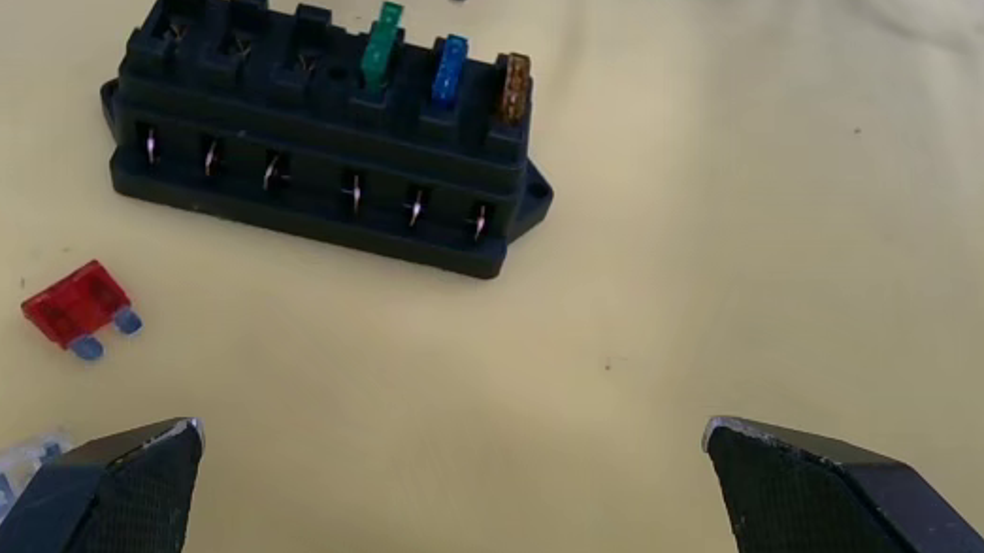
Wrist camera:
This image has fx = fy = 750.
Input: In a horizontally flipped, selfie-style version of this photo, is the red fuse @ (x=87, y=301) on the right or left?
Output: Right
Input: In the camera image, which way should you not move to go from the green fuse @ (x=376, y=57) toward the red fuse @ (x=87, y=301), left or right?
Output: Right
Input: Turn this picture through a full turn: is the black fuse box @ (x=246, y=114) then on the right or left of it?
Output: Left
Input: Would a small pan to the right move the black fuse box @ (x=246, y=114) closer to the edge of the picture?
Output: Yes
